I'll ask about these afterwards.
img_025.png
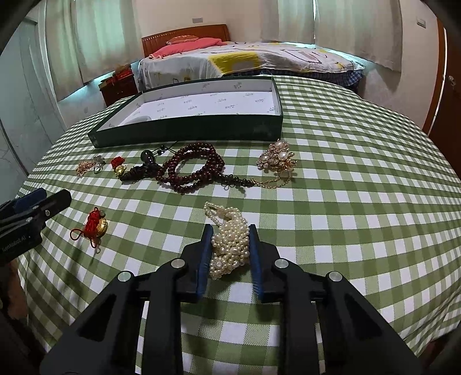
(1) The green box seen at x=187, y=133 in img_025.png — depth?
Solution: 22 cm.
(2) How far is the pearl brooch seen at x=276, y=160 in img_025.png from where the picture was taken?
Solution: 17 cm.
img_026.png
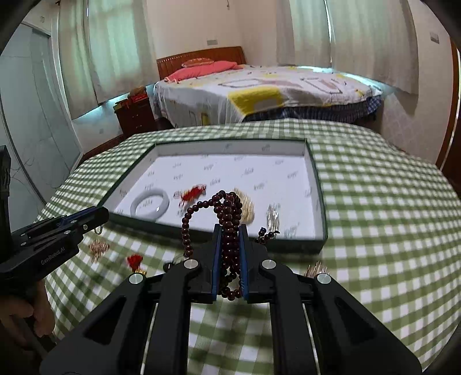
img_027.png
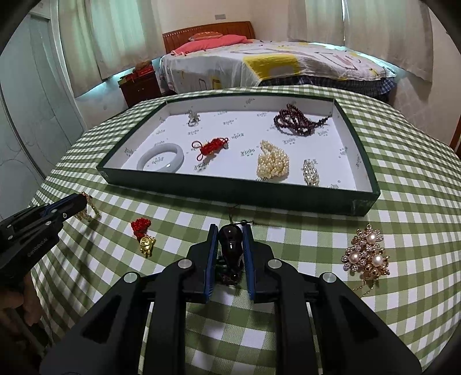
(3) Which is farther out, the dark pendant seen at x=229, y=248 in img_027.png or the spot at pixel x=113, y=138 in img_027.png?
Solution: The spot at pixel x=113, y=138 in img_027.png.
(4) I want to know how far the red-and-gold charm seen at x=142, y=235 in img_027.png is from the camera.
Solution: 15 cm.
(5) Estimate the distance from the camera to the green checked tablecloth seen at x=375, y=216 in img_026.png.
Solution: 19 cm.
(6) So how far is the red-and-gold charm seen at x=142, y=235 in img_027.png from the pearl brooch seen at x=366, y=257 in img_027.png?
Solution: 20 cm.
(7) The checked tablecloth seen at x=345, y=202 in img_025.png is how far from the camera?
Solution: 14 cm.
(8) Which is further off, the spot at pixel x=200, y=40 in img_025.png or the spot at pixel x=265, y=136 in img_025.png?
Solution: The spot at pixel x=200, y=40 in img_025.png.
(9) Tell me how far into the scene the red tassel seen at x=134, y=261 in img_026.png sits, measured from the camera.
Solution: 18 cm.
